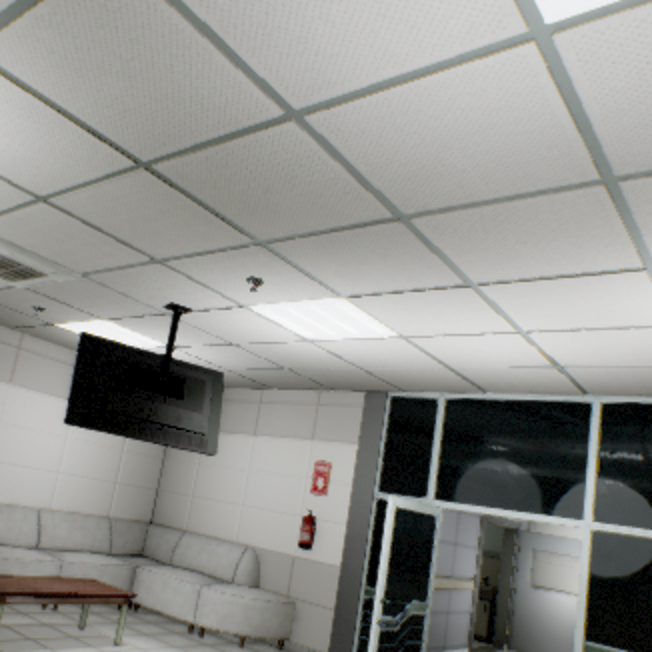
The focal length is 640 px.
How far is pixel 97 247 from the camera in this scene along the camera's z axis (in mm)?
4624

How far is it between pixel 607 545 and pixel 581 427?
45.4 inches

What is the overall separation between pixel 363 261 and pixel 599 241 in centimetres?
134

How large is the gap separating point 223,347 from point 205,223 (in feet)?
10.5

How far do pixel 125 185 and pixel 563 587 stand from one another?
11.1 metres

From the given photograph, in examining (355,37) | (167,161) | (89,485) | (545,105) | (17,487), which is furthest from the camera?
(89,485)

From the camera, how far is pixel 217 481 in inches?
355

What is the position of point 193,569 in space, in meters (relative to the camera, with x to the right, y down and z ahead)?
(-1.84, 3.35, 8.32)

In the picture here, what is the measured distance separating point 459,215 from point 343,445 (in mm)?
5057

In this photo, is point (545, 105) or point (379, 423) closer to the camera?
point (545, 105)

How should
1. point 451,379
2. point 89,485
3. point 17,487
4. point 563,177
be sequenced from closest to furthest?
point 563,177 → point 451,379 → point 17,487 → point 89,485

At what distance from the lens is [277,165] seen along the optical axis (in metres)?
3.25

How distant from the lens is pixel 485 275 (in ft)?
13.9

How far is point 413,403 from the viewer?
7.82 m

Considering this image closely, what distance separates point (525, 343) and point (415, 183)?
2.59m

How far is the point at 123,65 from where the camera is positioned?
264 centimetres

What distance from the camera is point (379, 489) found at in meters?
7.67

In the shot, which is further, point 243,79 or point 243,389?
point 243,389

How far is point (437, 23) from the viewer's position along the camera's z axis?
2.29 meters

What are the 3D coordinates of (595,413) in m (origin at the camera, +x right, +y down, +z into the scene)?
(2.60, 0.90, 6.69)

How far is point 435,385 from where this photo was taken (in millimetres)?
7297

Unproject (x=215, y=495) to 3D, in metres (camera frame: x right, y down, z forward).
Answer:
(-1.64, 2.48, 8.96)

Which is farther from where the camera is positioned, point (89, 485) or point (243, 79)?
point (89, 485)
